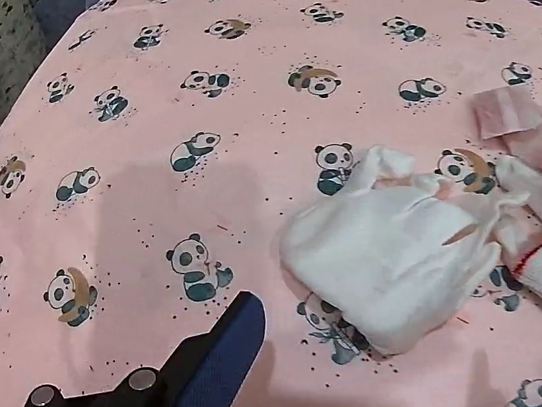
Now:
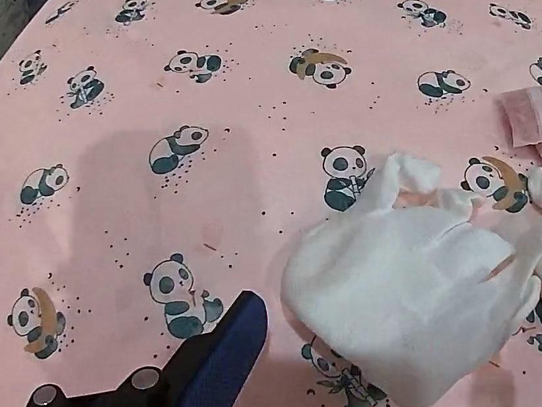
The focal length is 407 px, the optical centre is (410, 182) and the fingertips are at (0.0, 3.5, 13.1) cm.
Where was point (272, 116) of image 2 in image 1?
[273, 122]
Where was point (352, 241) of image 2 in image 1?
[337, 215]
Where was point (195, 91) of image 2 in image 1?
[208, 104]
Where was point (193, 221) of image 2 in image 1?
[208, 208]
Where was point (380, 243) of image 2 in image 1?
[360, 216]
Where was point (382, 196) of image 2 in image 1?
[363, 180]
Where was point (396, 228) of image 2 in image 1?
[373, 203]
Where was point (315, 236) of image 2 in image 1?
[308, 214]
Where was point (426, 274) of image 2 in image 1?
[398, 238]
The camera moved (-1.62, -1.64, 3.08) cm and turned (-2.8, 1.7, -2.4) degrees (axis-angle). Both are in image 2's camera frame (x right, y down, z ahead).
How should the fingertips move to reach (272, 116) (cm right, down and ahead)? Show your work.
Same point in image 1: (273, 122)
Lens distortion: small
Corrected for the turn = (273, 122) rotated by (2.8, -1.7, 2.4) degrees = (261, 95)
Disparity in y = 95 − 116 = -21 px
Pixels from centre = 95 − 182 = -87 px
Depth = (focal length × move down − pixels from centre × move ahead) / disparity = (407 × (-1.64) − (-87) × 3.08) / (-21) = (-667.48 − (-267.96)) / (-21) = -399.52 / (-21) = 19.0 cm
Right of the camera ≈ -6.8 cm
Down from the camera ≈ -3.2 cm
From the fingertips = (right, down, depth) − fingertips = (-6.8, -3.2, 19.0) − (0.0, 3.5, 13.1) = (-6.8, -6.7, 5.9) cm
Between the fingers? no
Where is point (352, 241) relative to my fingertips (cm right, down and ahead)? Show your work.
Same point in image 1: (337, 215)
Lens distortion: small
Corrected for the turn = (337, 215) rotated by (2.8, -1.7, 2.4) degrees = (324, 192)
Disparity in y = 192 − 241 = -49 px
Pixels from centre = 192 − 182 = 10 px
Depth = (focal length × move down − pixels from centre × move ahead) / disparity = (407 × (-1.64) − 10 × 3.08) / (-49) = (-667.48 − 30.8) / (-49) = -698.28 / (-49) = 14.3 cm
Right of the camera = (x − centre x) × depth / focal length = (352 − 410) × 14.3 / 407 = -2.0 cm
Down from the camera = (y − centre y) × depth / focal length = (241 − 182) × 14.3 / 407 = 2.1 cm
From the fingertips = (right, down, depth) − fingertips = (-2.0, 2.1, 14.3) − (0.0, 3.5, 13.1) = (-2.0, -1.4, 1.2) cm
Between the fingers? maybe
